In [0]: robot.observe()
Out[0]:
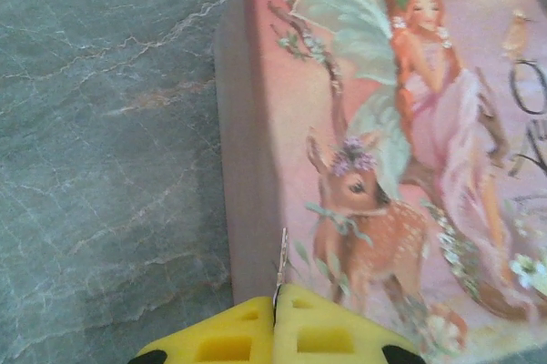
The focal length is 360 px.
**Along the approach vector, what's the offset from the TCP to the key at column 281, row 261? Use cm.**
1.9

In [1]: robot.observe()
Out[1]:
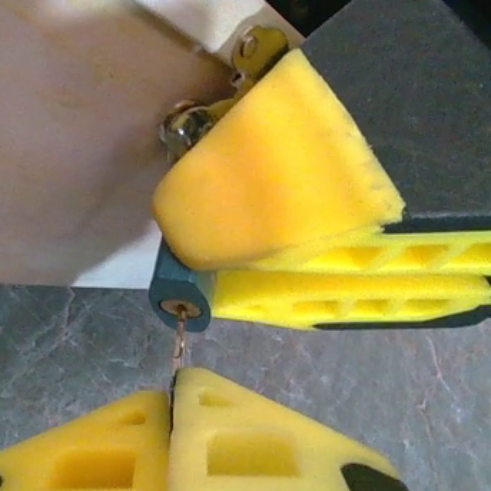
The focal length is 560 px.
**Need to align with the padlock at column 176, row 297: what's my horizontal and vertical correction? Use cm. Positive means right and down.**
0.0, -1.1

